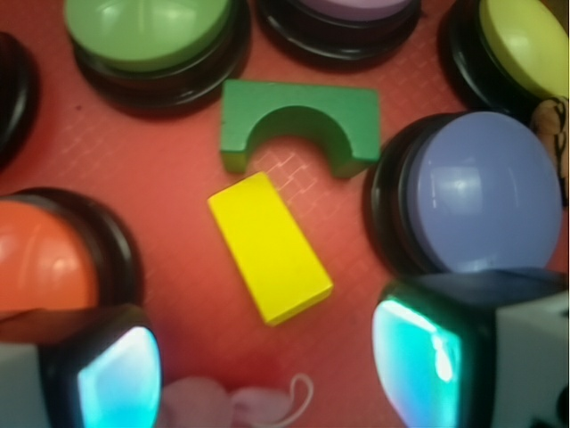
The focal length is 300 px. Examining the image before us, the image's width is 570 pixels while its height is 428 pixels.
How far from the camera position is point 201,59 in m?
0.12

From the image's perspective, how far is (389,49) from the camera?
134 mm

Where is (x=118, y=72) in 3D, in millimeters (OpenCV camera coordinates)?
(-62, -60, 116)

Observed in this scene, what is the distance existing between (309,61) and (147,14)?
3.00 inches

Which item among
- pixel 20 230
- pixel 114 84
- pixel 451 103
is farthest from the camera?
pixel 451 103

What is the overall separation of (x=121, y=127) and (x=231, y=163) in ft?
0.20

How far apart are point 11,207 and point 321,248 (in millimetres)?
126

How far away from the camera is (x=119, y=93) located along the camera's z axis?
0.13m

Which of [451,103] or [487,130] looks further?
[451,103]

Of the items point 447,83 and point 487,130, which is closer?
point 487,130

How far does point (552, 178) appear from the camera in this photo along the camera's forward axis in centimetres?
11.4

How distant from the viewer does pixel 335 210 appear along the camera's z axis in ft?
0.46

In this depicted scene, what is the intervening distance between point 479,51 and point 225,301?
0.17 m

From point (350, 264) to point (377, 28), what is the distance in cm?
10.5

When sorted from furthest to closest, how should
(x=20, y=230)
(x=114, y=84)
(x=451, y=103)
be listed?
(x=451, y=103) → (x=114, y=84) → (x=20, y=230)

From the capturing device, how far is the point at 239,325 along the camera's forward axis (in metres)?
0.13

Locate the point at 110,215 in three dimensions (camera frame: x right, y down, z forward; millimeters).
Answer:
(-74, -1, 133)

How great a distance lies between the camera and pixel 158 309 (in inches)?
5.17

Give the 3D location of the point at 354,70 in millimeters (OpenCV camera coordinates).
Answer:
(42, -74, 145)

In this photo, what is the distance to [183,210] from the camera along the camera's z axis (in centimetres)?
13.6

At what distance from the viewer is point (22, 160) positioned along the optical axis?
0.13 metres

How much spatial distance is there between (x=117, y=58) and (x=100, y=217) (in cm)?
6.4

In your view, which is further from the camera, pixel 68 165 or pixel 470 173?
pixel 68 165
